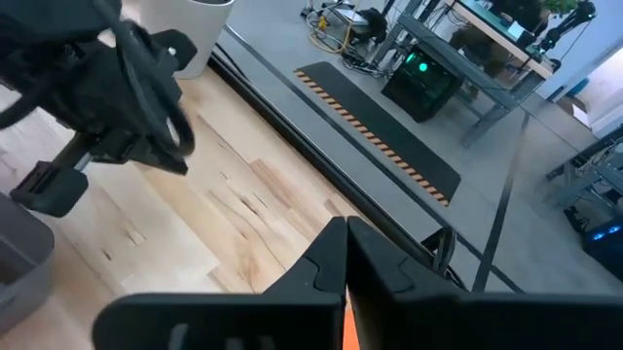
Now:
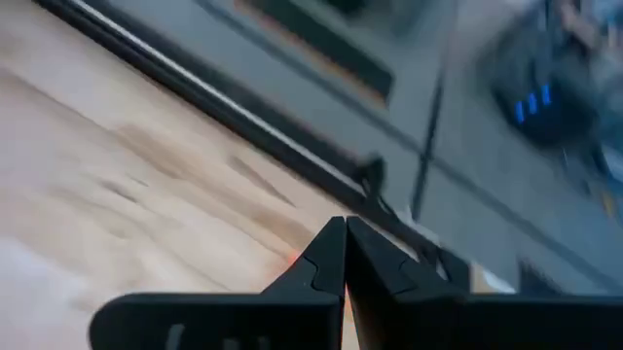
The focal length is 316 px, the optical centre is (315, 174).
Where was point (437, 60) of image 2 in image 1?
[503, 173]
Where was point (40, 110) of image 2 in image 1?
[210, 141]
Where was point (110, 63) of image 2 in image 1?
[255, 120]
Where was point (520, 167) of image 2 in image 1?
hidden
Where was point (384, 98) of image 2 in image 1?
[448, 202]
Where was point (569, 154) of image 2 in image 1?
out of view
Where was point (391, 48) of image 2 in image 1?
[457, 154]
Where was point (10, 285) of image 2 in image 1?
[176, 248]
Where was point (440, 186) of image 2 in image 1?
hidden
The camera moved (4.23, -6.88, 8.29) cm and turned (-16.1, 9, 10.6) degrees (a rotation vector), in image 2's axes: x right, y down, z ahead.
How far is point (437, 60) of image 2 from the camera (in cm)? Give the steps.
In image 1: (503, 173)
Lens distortion: small
Corrected for the turn = (503, 173) rotated by (16.1, -9, -10.6) degrees = (438, 56)
Shift in y = 56 - 60 = -4 px, too small to triangulate
Estimated depth: about 295.2 cm
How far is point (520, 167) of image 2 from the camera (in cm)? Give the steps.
In image 1: hidden, so can't triangulate
Estimated depth: about 264.3 cm
